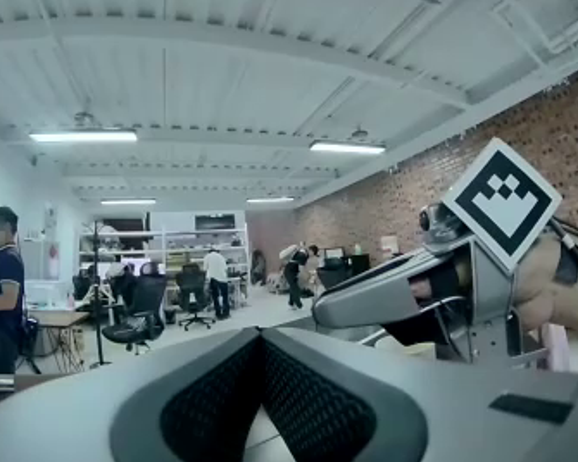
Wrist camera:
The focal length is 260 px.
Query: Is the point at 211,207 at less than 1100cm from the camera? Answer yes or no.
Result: yes
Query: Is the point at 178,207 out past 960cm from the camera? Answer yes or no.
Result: no
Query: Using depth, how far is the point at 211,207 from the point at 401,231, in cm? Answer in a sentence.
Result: The distance from the point at 211,207 to the point at 401,231 is 334.6cm.
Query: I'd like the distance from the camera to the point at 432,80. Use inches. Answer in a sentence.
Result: In this image, the depth of the point at 432,80 is roughly 104.2in.
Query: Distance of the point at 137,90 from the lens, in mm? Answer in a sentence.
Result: Measured from the camera, the point at 137,90 is 2126mm away.
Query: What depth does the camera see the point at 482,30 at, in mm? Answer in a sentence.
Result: The distance between the lens and the point at 482,30 is 1738mm.
